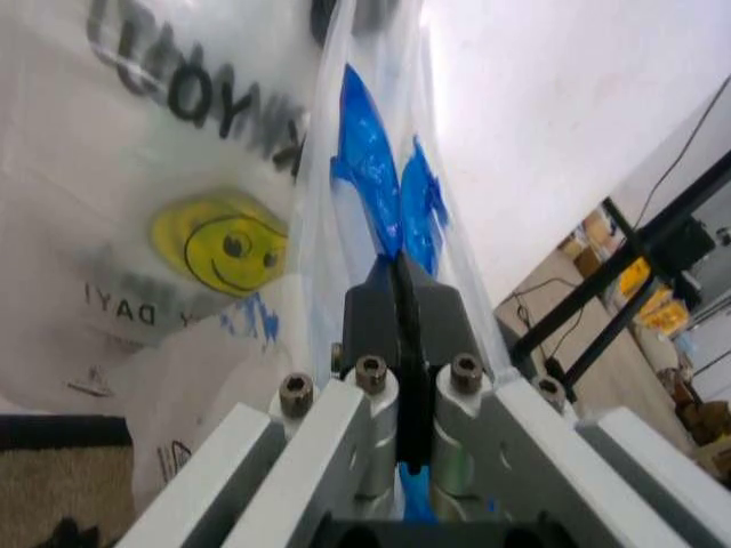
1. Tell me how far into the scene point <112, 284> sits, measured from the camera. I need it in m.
0.288
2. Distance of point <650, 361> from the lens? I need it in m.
3.446
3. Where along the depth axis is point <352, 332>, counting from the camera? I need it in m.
0.104
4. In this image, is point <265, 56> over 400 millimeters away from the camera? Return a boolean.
False
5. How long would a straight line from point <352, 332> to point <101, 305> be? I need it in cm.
28.1
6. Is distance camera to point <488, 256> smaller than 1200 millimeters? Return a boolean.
True
